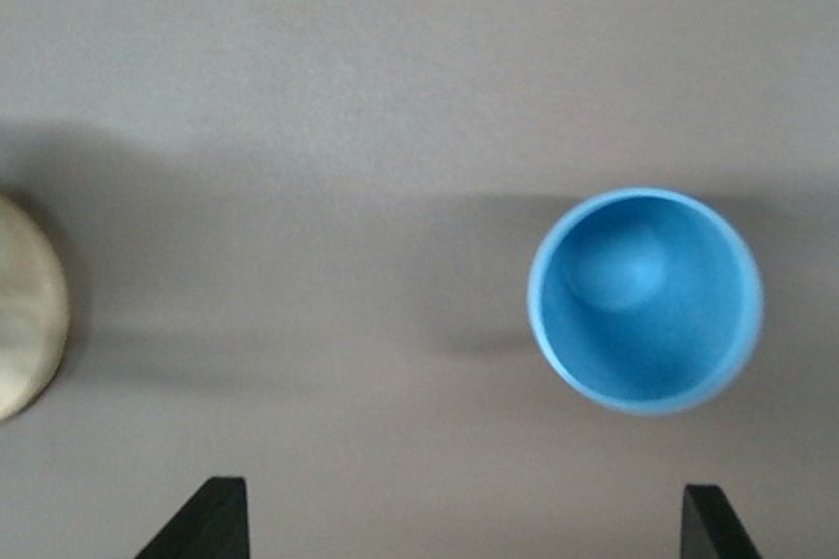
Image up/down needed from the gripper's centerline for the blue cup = up
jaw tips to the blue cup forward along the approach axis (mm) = 195
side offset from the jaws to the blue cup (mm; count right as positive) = 74
